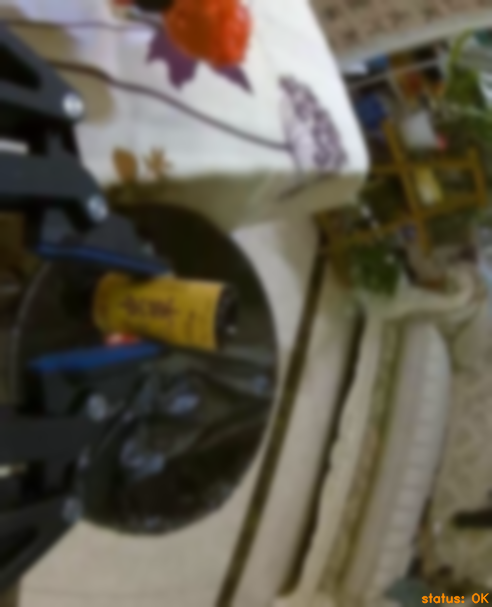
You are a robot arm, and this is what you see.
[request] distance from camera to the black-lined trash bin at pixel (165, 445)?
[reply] Its depth is about 0.320 meters.
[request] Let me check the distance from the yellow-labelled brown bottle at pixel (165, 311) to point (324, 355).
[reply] Around 1.422 meters, point to point.
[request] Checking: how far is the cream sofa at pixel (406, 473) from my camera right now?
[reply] Estimated at 1.101 meters.
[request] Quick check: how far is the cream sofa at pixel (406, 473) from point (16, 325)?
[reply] roughly 1.372 meters
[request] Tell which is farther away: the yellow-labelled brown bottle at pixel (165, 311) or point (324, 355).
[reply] My answer is point (324, 355).
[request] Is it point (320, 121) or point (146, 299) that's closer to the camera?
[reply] Point (146, 299), by the look of it.
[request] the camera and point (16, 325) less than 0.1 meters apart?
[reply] no
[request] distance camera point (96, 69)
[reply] It's about 0.140 meters away.
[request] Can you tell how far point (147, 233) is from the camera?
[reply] That's 0.278 meters.
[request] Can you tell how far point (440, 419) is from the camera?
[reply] Its depth is about 1.267 meters.
